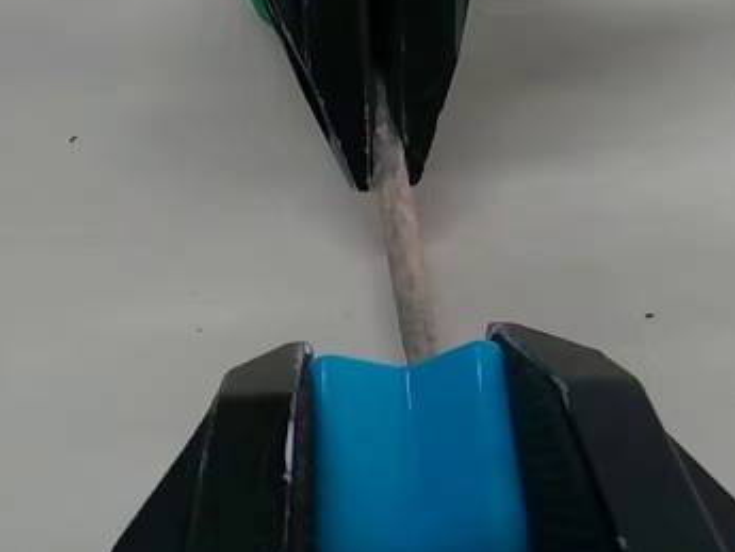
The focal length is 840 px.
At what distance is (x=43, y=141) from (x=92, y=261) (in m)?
0.027

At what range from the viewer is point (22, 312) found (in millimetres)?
122

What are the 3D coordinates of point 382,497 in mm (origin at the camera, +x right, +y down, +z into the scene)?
(1, 21, 79)

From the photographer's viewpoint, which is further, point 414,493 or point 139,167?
point 139,167

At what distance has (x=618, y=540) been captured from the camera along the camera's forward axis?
61 millimetres

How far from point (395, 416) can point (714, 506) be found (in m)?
0.031

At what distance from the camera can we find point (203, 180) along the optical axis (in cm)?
13.4

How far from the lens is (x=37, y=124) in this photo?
5.53 inches

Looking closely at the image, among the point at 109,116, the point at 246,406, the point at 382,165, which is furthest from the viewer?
the point at 109,116

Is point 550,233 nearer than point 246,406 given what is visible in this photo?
No

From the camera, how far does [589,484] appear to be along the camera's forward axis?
0.217ft

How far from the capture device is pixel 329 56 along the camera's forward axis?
107mm

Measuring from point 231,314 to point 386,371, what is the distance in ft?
0.130

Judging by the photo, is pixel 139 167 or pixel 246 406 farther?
pixel 139 167

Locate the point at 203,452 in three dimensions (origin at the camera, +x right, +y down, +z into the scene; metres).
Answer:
(-0.014, 0.015, 0.071)

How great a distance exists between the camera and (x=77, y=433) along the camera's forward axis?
0.113 m

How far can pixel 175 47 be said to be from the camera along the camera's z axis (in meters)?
0.150

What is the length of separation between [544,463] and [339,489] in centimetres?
1.9

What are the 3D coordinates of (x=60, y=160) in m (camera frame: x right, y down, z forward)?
(-0.051, -0.019, 0.136)

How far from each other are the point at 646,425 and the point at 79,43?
4.84 inches

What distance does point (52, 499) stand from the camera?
0.355 feet

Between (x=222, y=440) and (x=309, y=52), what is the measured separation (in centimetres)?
5.5

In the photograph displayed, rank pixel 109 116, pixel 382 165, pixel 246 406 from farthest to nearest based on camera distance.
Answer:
pixel 109 116
pixel 382 165
pixel 246 406
